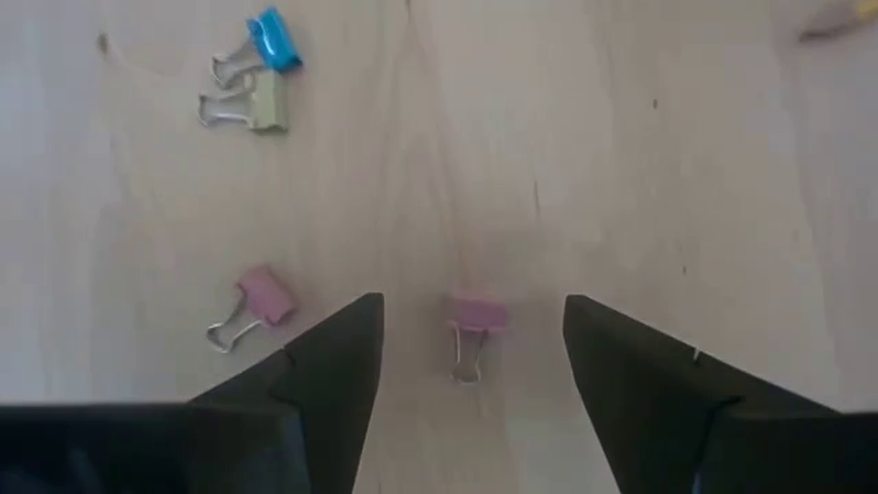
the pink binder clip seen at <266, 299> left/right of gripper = left
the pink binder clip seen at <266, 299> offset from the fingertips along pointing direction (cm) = 1.2
